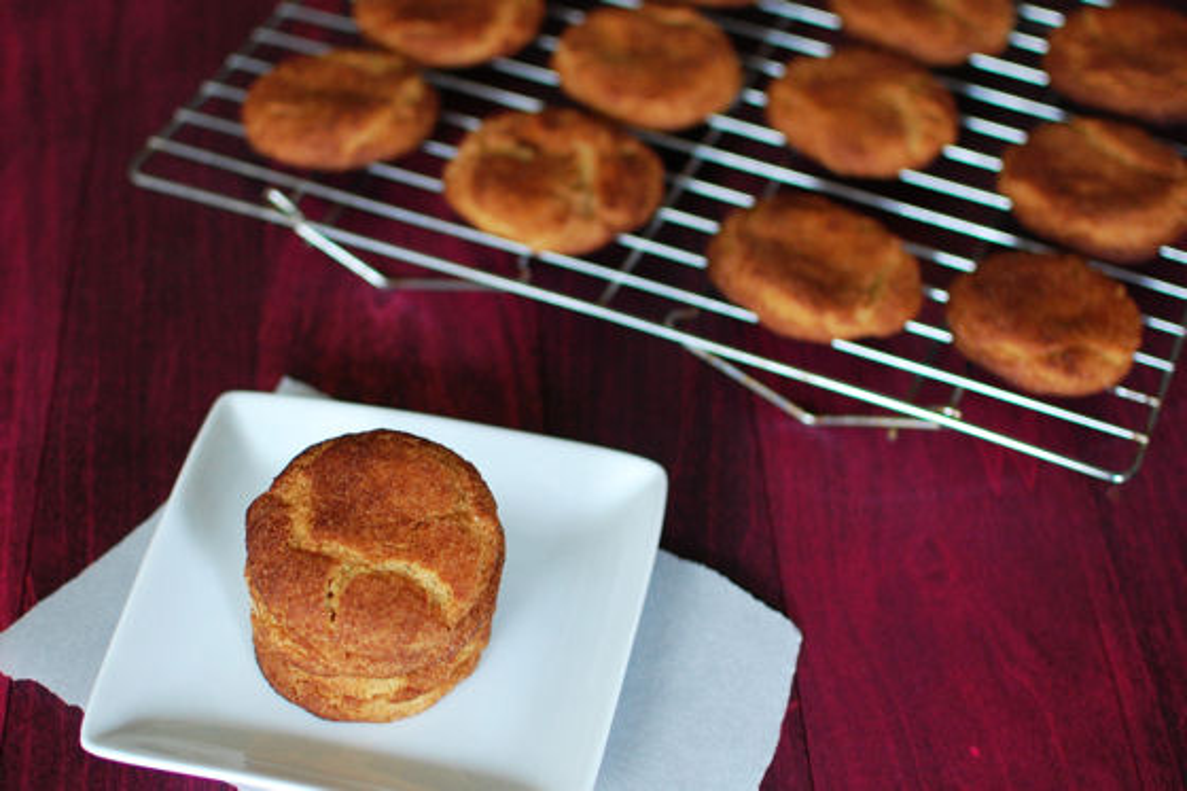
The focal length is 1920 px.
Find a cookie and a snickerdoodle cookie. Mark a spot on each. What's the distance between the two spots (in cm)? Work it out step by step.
Cookie: pixel (554, 179), depth ≈ 68.9 cm
Snickerdoodle cookie: pixel (815, 270), depth ≈ 66.1 cm
Gap across the image ≈ 9.7 cm
Depth gap = 68.9 - 66.1 = 2.8 cm
Distance = √(gap across the image² + depth gap²) = √(9.7² + 2.8²) = 10.1 cm
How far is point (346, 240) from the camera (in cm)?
71.0
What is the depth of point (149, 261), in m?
0.71
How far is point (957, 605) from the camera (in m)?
0.61
